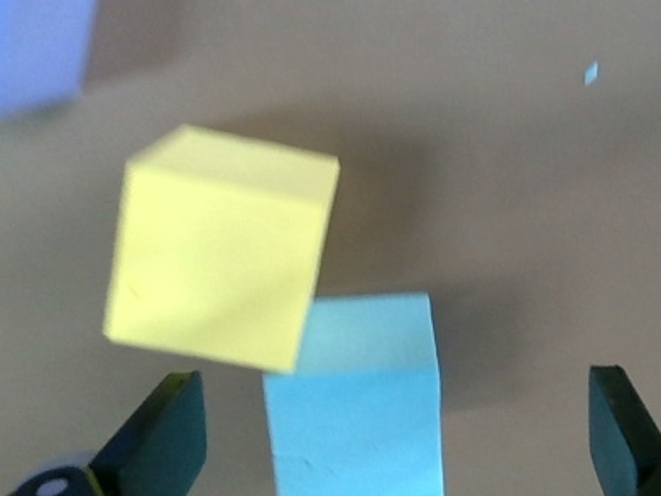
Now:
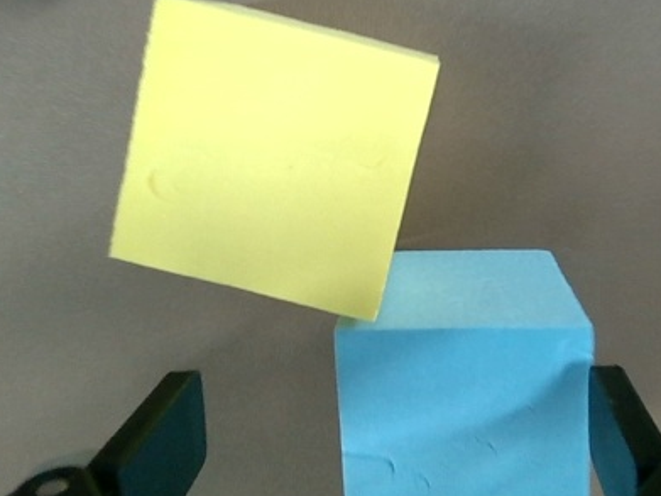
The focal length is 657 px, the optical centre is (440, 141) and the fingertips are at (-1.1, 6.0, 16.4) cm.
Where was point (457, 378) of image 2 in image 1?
[349, 402]
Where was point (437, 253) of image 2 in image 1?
[343, 300]
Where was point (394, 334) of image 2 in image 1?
[305, 379]
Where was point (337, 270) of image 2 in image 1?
[263, 339]
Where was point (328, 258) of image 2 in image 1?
[257, 331]
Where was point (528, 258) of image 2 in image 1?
[409, 303]
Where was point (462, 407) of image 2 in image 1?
[355, 424]
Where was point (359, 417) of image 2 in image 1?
[284, 433]
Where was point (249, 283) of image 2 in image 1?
[202, 349]
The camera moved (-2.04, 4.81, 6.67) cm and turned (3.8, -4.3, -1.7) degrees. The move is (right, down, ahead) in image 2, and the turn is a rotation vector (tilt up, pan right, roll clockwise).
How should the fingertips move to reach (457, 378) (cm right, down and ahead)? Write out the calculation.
In image 1: (349, 402)
Lens distortion: small
With the camera's turn undone = (349, 402) rotated by (-3.8, 4.3, 1.7) degrees = (388, 449)
Shift in y = 449 - 378 = 71 px
Pixels from centre = 449 - 141 = 308 px
Depth = (focal length * move down - pixels from centre * move ahead) / shift = (657 * 4.81 - 308 * 6.67) / 71 = (3160.17 - 2054.36) / 71 = 1105.81 / 71 = 15.6 cm
Right of the camera = (x - centre x) * depth / focal length = (457 - 440) * 15.6 / 657 = 0.4 cm
Down from the camera = (y - centre y) * depth / focal length = (378 - 141) * 15.6 / 657 = 5.6 cm
From the fingertips = (right, down, depth) - fingertips = (0.4, 5.6, 15.6) - (-1.1, 6.0, 16.4) = (1.5, -0.4, -0.8) cm
Would the fingertips close on that exact spot? yes
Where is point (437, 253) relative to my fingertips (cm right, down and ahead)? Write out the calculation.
In image 1: (343, 300)
Lens distortion: small
With the camera's turn undone = (343, 300) rotated by (-3.8, 4.3, 1.7) degrees = (386, 343)
Shift in y = 343 - 253 = 90 px
Pixels from centre = 343 - 141 = 202 px
Depth = (focal length * move down - pixels from centre * move ahead) / shift = (657 * 4.81 - 202 * 6.67) / 90 = (3160.17 - 1347.34) / 90 = 1812.83 / 90 = 20.1 cm
Right of the camera = (x - centre x) * depth / focal length = (437 - 440) * 20.1 / 657 = -0.1 cm
Down from the camera = (y - centre y) * depth / focal length = (253 - 141) * 20.1 / 657 = 3.4 cm
From the fingertips = (right, down, depth) - fingertips = (-0.1, 3.4, 20.1) - (-1.1, 6.0, 16.4) = (1.0, -2.6, 3.7) cm
Would the fingertips close on that exact spot? no
